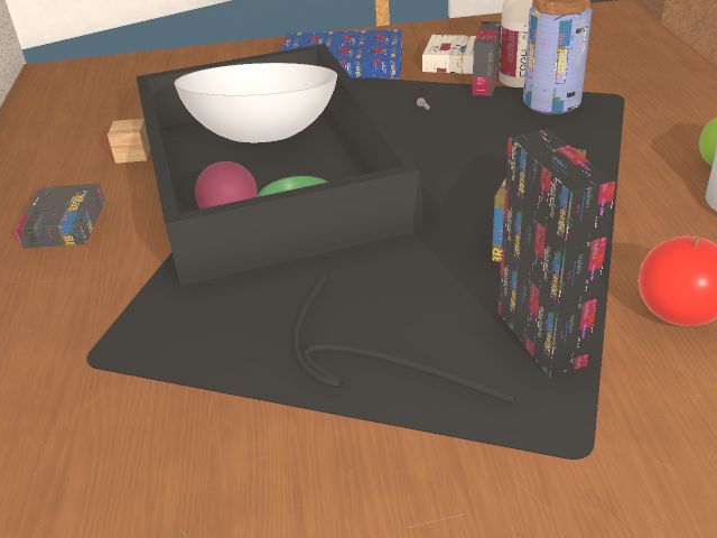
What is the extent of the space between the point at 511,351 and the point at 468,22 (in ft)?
2.68

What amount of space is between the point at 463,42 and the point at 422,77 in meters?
0.10

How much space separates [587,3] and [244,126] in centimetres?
44.8

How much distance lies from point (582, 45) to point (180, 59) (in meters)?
0.65

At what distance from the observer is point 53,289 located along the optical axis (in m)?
0.80

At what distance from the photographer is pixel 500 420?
616 mm

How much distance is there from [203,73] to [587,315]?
0.59 metres

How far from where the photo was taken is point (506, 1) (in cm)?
106.2

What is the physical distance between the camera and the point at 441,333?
70.3 cm

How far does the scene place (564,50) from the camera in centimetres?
97.4

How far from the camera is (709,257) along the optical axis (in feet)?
2.14

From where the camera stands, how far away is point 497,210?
2.450ft

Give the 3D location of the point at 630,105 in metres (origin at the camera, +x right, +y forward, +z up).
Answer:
(0.364, 1.042, 0.219)

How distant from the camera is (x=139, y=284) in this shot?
0.79m

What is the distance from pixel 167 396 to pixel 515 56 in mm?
698

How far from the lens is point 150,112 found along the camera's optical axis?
0.94m

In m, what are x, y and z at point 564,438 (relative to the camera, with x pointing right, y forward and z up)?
(0.158, 0.598, -0.131)

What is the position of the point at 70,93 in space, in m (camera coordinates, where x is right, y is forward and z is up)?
(-0.442, 1.193, 0.269)
